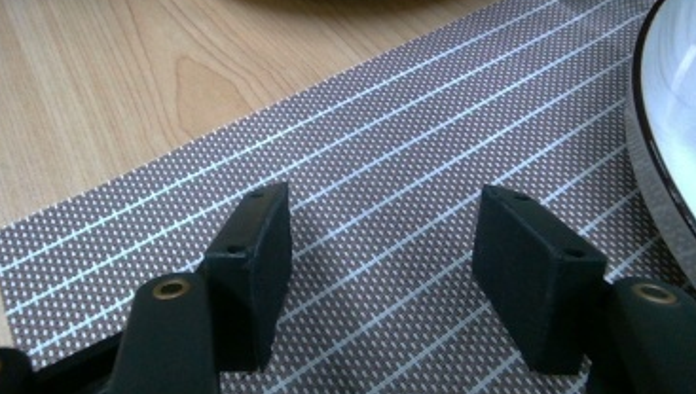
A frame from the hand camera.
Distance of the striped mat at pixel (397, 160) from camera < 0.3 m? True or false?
true
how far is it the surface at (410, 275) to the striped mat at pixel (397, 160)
around 37 mm
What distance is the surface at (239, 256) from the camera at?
around 63 mm
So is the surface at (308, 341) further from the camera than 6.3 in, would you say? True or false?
false
